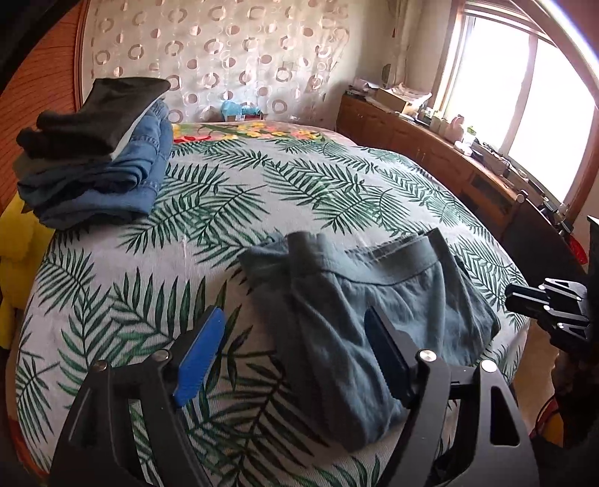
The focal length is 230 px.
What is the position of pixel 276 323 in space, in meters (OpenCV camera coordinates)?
(-0.012, 0.048, 0.150)

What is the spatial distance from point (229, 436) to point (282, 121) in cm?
219.7

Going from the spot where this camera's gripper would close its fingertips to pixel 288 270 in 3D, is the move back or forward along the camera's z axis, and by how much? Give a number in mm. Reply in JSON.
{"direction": "forward", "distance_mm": 29}

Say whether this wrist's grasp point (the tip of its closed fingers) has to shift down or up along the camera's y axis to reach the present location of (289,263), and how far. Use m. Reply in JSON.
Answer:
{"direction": "up", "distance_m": 0.027}

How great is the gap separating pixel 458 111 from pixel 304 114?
1.397 metres

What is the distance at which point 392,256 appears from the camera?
19.7 centimetres

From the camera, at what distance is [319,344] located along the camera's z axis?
0.395ft

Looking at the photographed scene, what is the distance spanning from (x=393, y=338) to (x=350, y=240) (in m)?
0.159

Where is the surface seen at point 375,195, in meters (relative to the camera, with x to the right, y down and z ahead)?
(0.119, -0.082, 0.315)

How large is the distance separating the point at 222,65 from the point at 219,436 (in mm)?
2109

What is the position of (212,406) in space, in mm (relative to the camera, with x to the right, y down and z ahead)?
(-48, 91, 109)

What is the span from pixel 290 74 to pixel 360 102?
66.0 centimetres

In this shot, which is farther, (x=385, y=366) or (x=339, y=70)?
(x=339, y=70)

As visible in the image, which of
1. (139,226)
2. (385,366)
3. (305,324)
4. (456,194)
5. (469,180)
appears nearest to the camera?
(385,366)

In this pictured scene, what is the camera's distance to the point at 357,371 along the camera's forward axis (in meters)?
0.108

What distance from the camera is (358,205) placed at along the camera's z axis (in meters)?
0.285

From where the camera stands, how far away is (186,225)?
0.209 m

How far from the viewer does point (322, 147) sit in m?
0.421

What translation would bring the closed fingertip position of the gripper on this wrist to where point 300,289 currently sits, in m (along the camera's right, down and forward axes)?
(0.004, -0.012, 0.013)

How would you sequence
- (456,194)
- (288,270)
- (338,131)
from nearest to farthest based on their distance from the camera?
(288,270), (456,194), (338,131)

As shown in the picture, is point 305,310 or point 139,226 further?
point 139,226

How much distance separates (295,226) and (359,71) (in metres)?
2.351

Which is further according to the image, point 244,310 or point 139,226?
point 139,226

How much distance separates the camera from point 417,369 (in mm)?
66

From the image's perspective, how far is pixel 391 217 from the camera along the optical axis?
0.933 feet

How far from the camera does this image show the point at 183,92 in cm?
139.8

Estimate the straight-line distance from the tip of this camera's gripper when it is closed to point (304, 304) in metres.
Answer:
0.010
